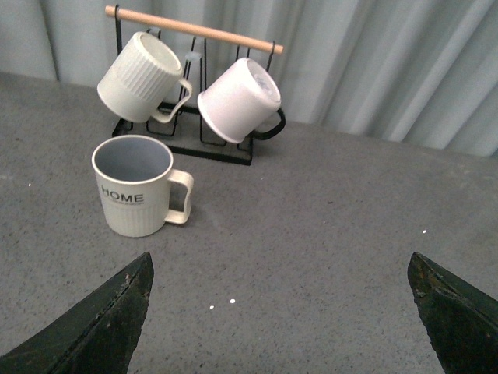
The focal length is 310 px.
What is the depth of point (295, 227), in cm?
43.8
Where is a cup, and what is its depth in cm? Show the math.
Position in the image: (135, 174)
Endpoints: (133, 135), (157, 229)
Size in pixels = √((157 − 133)² + (229 − 135)²) = 97 px
Real size ≈ 11.5 cm
Depth = focal length × real size ÷ size in pixels = 310 × 11.5 ÷ 97 = 36.8 cm
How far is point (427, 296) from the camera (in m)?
0.089
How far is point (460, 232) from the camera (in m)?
0.511
